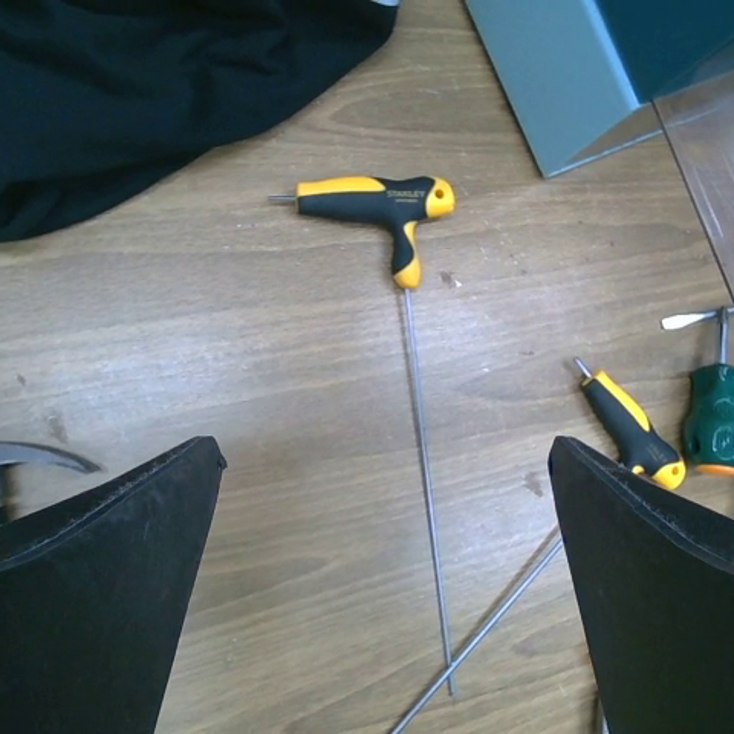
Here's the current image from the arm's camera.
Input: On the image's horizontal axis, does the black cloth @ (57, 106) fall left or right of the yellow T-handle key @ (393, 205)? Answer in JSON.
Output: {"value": "left"}
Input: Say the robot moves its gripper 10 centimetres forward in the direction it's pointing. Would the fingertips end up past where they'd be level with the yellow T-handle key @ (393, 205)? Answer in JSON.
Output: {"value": false}
